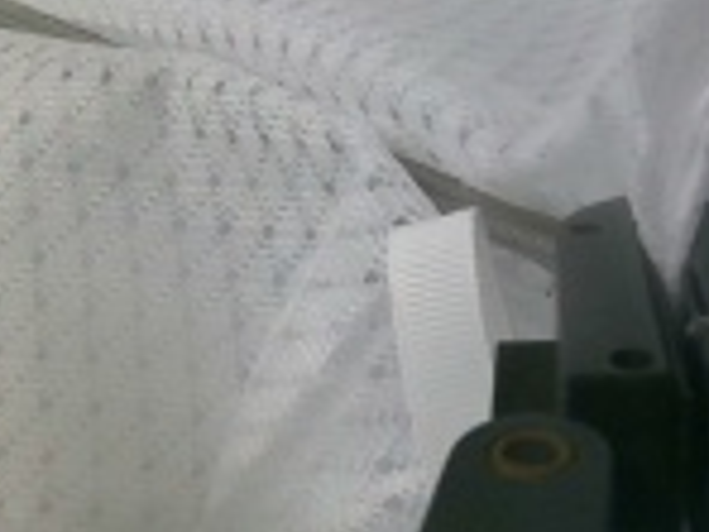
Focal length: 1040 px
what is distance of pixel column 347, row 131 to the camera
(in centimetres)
17.7 centimetres, roughly.
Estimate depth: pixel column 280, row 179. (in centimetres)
It's about 18.3 centimetres away.
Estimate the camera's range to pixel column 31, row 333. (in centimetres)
Approximately 19.3 centimetres.
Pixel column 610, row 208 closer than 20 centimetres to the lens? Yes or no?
Yes.
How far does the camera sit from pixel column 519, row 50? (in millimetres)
I'd estimate 172 millimetres.
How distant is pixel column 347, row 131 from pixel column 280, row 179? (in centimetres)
Approximately 1.5 centimetres.
